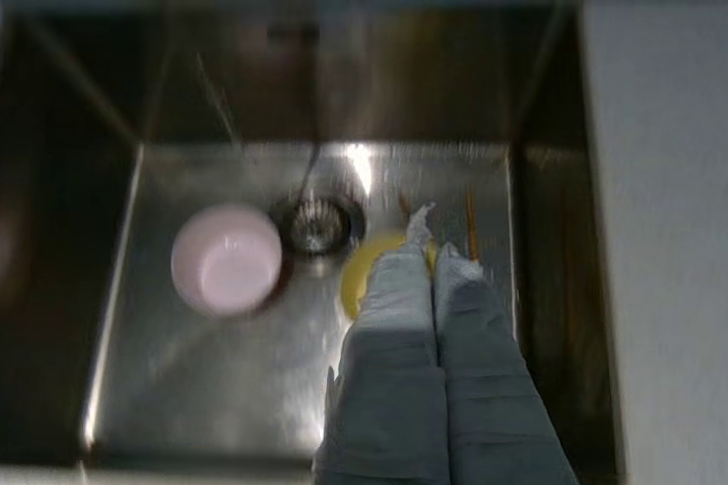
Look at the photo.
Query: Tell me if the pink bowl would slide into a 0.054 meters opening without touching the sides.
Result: No
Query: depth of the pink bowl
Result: ~0.616 meters
